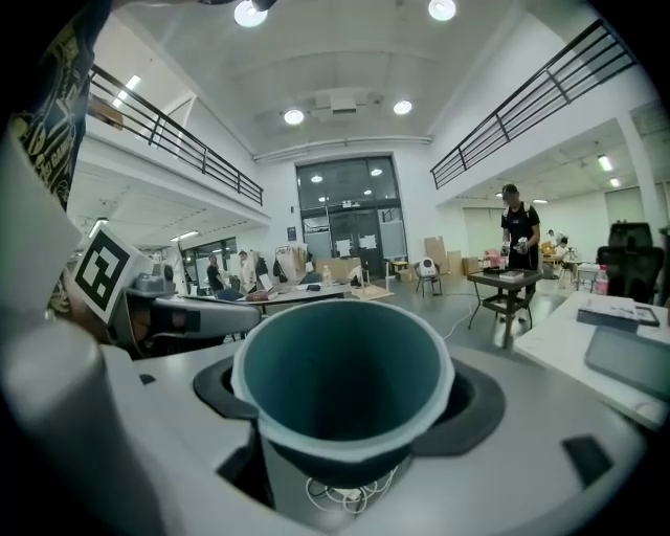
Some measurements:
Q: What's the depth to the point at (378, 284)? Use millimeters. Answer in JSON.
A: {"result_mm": 4555}
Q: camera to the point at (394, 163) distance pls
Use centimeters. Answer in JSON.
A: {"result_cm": 484.0}
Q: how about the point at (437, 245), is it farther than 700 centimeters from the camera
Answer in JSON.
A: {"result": false}
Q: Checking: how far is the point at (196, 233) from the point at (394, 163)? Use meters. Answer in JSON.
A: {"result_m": 6.881}
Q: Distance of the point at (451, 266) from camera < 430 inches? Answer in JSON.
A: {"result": true}
